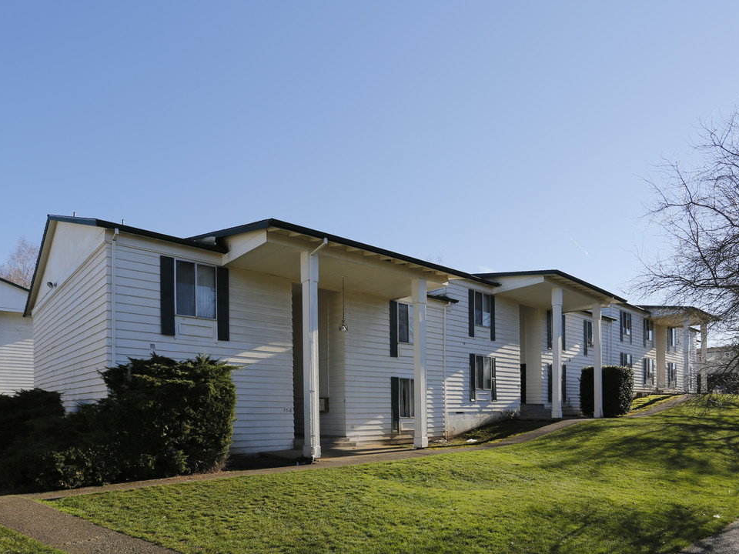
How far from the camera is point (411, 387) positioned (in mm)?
20483

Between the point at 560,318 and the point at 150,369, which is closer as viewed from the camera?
the point at 150,369

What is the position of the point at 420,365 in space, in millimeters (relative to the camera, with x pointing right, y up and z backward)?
(1355, -2338, -16530)

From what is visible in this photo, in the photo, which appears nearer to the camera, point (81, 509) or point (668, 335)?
point (81, 509)

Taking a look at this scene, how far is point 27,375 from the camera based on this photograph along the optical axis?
27.6 meters

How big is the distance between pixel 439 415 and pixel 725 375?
1092 cm

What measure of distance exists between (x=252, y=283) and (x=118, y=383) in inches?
175

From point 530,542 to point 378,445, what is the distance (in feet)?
35.7

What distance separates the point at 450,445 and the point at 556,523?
9.91m

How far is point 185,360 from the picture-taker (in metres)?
12.8

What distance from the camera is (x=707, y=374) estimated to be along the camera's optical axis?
12.9 meters

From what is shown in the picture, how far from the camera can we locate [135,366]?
38.3 feet

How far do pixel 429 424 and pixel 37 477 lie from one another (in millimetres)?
13168

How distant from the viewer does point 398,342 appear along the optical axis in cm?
2003

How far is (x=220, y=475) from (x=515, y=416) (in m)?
16.3

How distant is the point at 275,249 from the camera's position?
13605mm

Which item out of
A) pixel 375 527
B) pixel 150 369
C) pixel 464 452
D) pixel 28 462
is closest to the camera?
pixel 375 527

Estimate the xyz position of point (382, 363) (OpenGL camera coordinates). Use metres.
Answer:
(0.42, -2.69, -19.33)

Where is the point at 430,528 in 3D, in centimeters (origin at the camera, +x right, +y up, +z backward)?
(77, -316, -782)

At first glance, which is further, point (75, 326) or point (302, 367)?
point (302, 367)

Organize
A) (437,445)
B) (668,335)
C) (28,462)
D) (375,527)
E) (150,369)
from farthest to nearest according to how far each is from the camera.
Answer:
(668,335) > (437,445) > (150,369) > (28,462) > (375,527)

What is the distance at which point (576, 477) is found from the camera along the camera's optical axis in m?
12.3

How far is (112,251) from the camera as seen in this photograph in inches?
502
